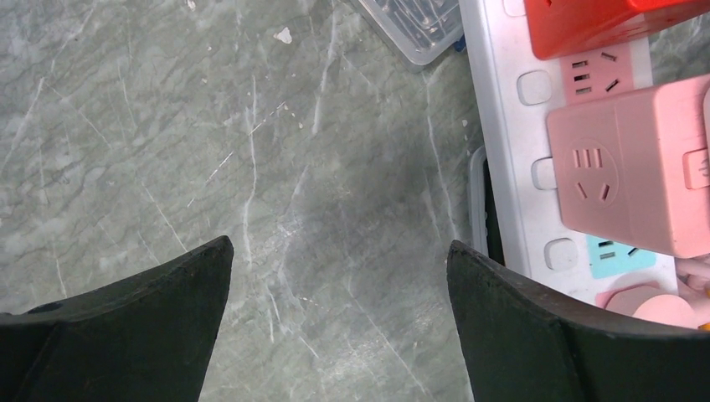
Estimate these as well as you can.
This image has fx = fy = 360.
- To move the view from the white power strip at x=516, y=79 over to the plug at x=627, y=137, should the frame pan left or right?
= right
- Moving the blue cube socket which way, left or right, would make it less off-centre in the picture?
= left
- If a cloth is pulled across the picture starting from the right edge, which gets covered first: the plug or the white power strip?
= the plug
- Suppose the right side of the image were blacked out. Would the blue cube socket be hidden?
= yes
